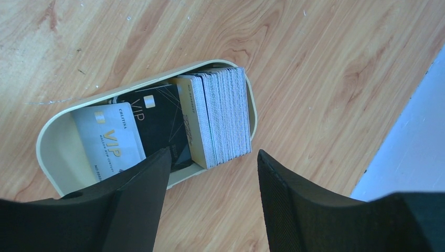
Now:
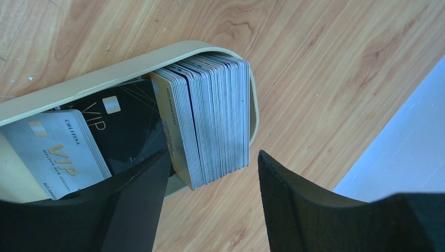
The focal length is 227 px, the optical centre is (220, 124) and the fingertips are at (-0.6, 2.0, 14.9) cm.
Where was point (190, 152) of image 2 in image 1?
[205, 135]
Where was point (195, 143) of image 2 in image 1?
[208, 127]
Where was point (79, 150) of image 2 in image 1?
[125, 134]
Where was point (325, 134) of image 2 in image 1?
[323, 145]
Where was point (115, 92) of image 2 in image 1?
[152, 92]
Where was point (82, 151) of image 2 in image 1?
[128, 134]
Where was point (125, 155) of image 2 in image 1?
[156, 141]
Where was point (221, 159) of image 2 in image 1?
[228, 142]
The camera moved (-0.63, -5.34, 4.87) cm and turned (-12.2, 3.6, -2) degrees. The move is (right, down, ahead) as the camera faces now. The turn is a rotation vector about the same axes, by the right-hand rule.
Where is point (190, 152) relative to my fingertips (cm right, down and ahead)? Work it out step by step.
Same point in image 1: (205, 135)
Lens distortion: small
Corrected for the turn = (205, 135) rotated by (12.2, -3.6, 2) degrees = (191, 85)
Parallax in y = 85 − 152 = -67 px
Pixels from centre = 85 − 124 = -39 px
Depth = (focal length × move down − pixels from centre × move ahead) / parallax = (227 × (-5.34) − (-39) × 4.87) / (-67) = (-1212.18 − (-189.93)) / (-67) = -1022.25 / (-67) = 15.3 cm
Right of the camera = (x − centre x) × depth / focal length = (190 − 220) × 15.3 / 227 = -2.0 cm
Down from the camera = (y − centre y) × depth / focal length = (152 − 124) × 15.3 / 227 = 1.9 cm
From the fingertips = (right, down, depth) − fingertips = (-2.0, 1.9, 15.3) − (-0.6, 2.0, 14.9) = (-1.4, -0.1, 0.4) cm
Would closing now pinch that exact spot? yes
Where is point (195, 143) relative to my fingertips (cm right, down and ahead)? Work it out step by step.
Same point in image 1: (208, 127)
Lens distortion: small
Corrected for the turn = (208, 127) rotated by (12.2, -3.6, 2) degrees = (194, 77)
Parallax in y = 77 − 143 = -66 px
Pixels from centre = 77 − 124 = -47 px
Depth = (focal length × move down − pixels from centre × move ahead) / parallax = (227 × (-5.34) − (-47) × 4.87) / (-66) = (-1212.18 − (-228.89)) / (-66) = -983.29 / (-66) = 14.9 cm
Right of the camera = (x − centre x) × depth / focal length = (195 − 220) × 14.9 / 227 = -1.6 cm
Down from the camera = (y − centre y) × depth / focal length = (143 − 124) × 14.9 / 227 = 1.2 cm
From the fingertips = (right, down, depth) − fingertips = (-1.6, 1.2, 14.9) − (-0.6, 2.0, 14.9) = (-1.0, -0.8, 0.0) cm
Would closing now pinch that exact spot? maybe
